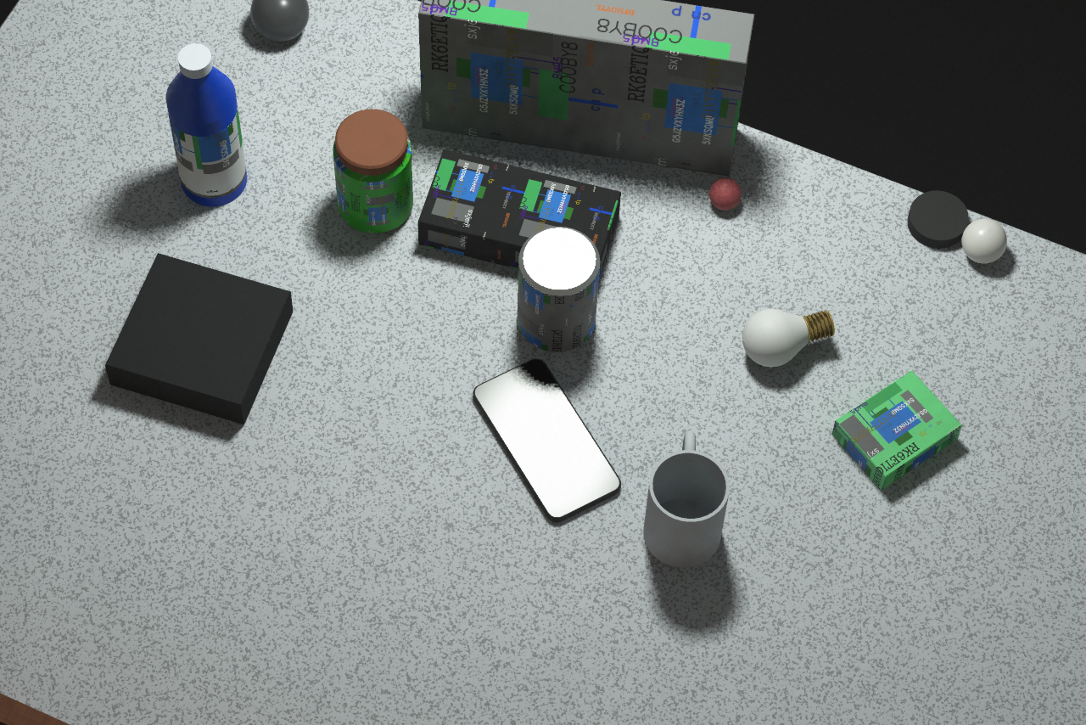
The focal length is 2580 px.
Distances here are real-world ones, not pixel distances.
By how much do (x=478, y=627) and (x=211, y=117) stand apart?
0.529 meters

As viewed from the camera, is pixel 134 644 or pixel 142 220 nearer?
pixel 134 644

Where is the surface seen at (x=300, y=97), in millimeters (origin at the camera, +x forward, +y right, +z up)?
(2558, -240, 263)

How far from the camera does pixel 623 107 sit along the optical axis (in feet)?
8.049

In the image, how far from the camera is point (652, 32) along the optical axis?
93.54 inches

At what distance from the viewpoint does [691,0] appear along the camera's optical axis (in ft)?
12.045

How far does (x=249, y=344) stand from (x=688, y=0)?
1.469 m

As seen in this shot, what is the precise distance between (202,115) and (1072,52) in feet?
5.473

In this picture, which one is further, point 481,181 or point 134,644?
point 481,181

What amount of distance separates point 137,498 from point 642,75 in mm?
606

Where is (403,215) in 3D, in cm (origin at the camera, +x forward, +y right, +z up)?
(247.0, -13.3, 14.1)

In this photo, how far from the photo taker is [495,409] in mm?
2379

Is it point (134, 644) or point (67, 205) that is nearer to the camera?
point (134, 644)

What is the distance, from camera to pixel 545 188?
8.072 feet

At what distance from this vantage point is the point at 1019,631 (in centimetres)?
228.9

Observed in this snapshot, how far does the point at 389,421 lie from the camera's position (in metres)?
2.380

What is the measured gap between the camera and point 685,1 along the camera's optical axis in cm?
367.0
